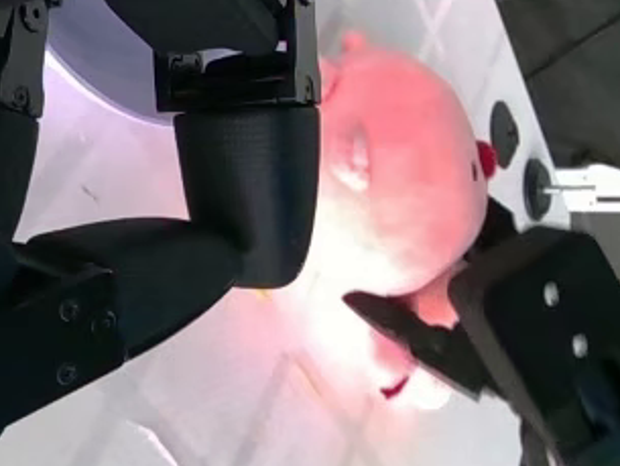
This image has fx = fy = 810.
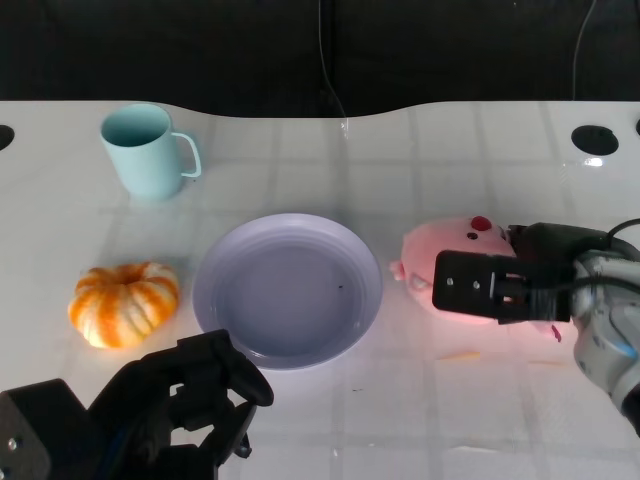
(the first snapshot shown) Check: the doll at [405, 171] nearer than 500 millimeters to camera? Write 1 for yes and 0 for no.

1

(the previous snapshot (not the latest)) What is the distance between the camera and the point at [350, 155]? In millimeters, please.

I'd say 367 millimeters.

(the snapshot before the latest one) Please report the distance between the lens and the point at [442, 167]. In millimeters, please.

It's roughly 374 millimeters from the lens.

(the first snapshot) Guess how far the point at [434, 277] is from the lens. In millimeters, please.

I'd estimate 398 millimeters.

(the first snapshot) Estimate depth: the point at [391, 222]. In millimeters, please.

377 millimeters or so.

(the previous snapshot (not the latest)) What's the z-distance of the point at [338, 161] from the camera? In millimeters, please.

368 millimeters, roughly.

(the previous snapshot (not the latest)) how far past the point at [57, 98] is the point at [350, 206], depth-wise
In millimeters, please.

I'd say 80 millimeters.

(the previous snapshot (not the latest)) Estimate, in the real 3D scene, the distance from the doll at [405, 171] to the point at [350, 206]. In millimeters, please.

I get 29 millimeters.

